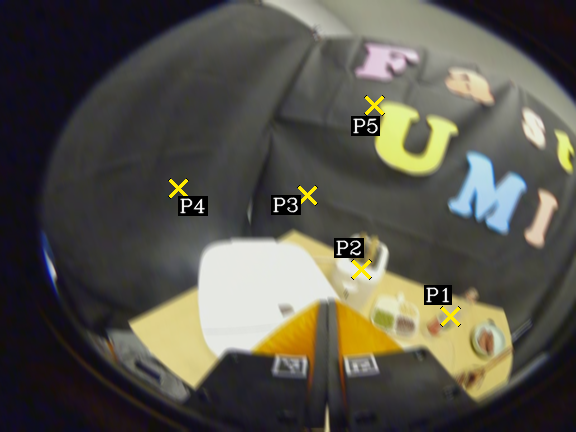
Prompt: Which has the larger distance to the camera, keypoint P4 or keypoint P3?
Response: keypoint P3

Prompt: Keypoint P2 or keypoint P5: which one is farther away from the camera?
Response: keypoint P5

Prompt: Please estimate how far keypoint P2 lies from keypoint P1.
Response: 324 mm

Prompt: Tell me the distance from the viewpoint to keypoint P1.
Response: 314 mm

